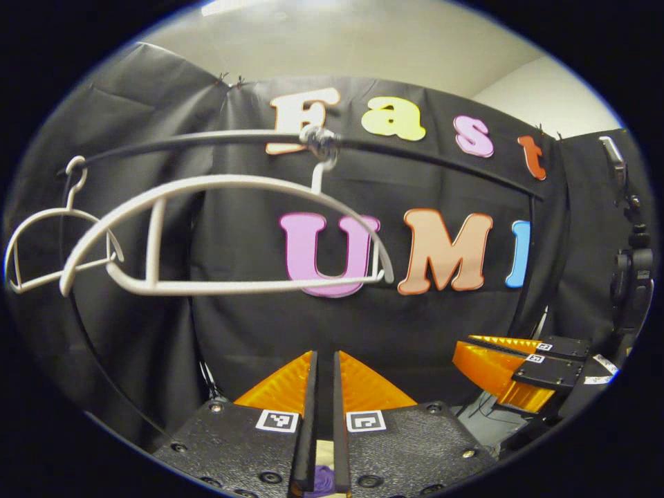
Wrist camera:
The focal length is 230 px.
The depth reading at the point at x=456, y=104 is 63.6cm.
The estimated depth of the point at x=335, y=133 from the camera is 67.3cm.
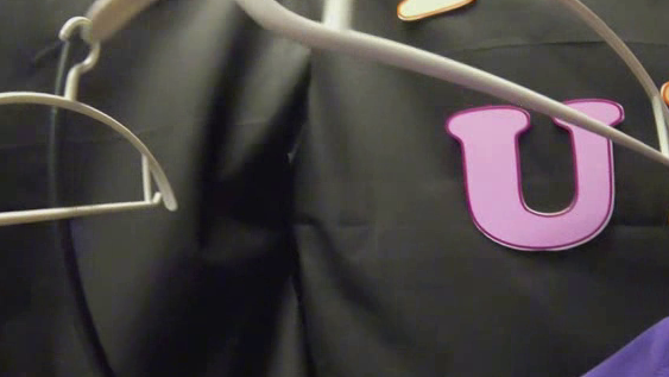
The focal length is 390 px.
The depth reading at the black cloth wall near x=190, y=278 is 53.3cm.
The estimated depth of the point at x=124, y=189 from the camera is 48.1cm.
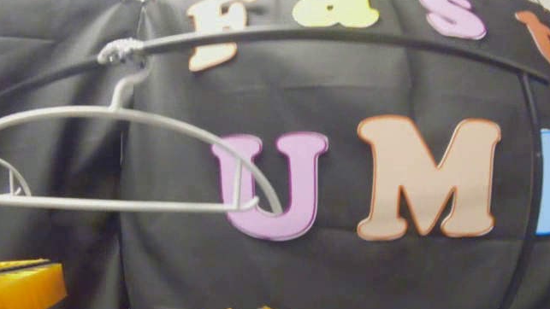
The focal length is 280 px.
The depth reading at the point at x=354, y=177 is 58.4cm.
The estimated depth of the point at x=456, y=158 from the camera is 50.1cm.
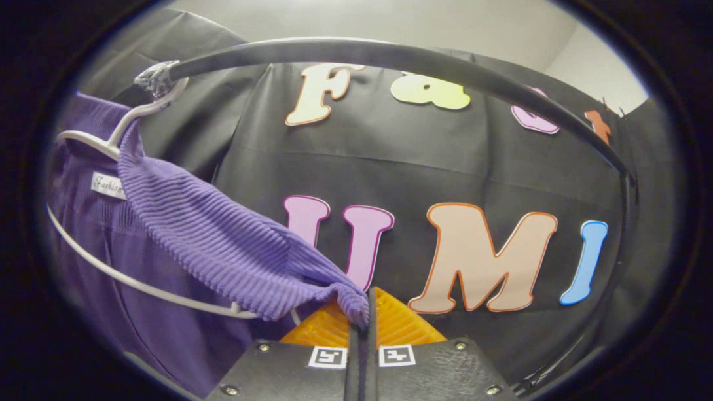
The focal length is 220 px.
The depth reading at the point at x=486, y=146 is 43.0cm.
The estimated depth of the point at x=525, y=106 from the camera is 7.5cm.
